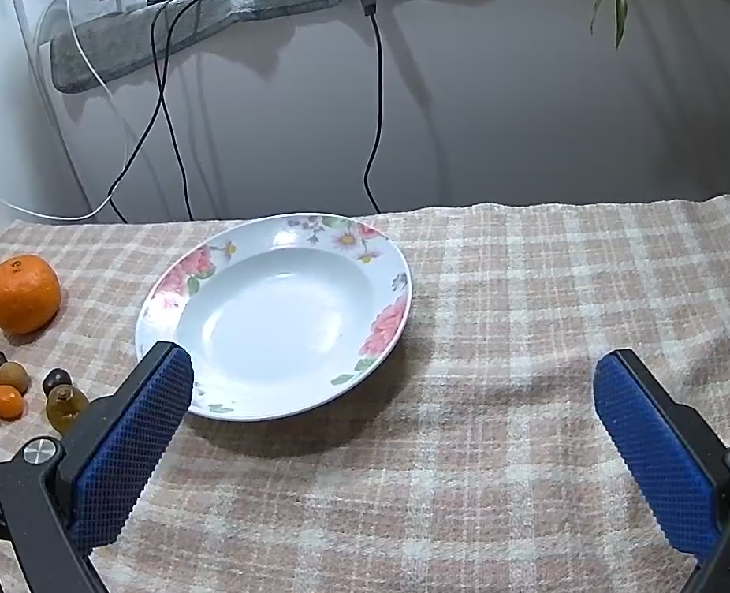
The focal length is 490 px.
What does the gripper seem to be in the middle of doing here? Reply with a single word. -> Reaching
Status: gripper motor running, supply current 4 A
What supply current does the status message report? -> The status message reports a supply current of 4 A.
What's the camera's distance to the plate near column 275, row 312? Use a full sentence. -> Along the camera's viewing axis, the plate near column 275, row 312 is 12.9 in out.
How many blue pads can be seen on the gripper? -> Two blue pads
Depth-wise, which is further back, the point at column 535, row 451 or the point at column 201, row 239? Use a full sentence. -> Of the two, the point at column 535, row 451 and the point at column 201, row 239, the farther is the point at column 201, row 239.
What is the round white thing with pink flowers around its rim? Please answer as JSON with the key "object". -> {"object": "plate"}
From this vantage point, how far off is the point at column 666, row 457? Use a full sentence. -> The photo places the point at column 666, row 457 at a depth of 2.9 in.
